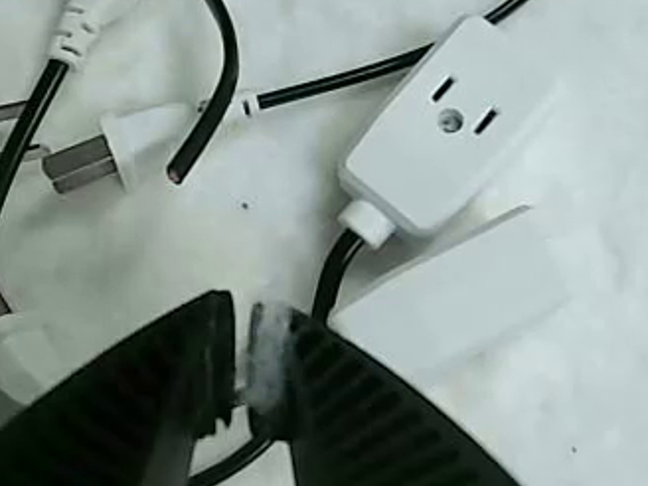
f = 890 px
Compute the depth of pixel (506, 245) in camera coordinates. No need to be exact. -> The distance between the lens and pixel (506, 245) is 0.19 m.
How far does the camera sit from the plug at (115, 157)? No need to be exact. -> The plug at (115, 157) has a depth from the camera of 0.21 m.
Say the depth of pixel (172, 405). No need to be exact. -> The camera sees pixel (172, 405) at a depth of 0.11 m.
Check the photo: how much farther is pixel (141, 194) than pixel (115, 374)? No need to be exact. -> The extra depth of pixel (141, 194) over pixel (115, 374) is 0.11 m.
Distance of the plug at (115, 157) relative to pixel (38, 463)? No need to be exact. -> A straight line from pixel (38, 463) to the plug at (115, 157) would be 0.12 m long.
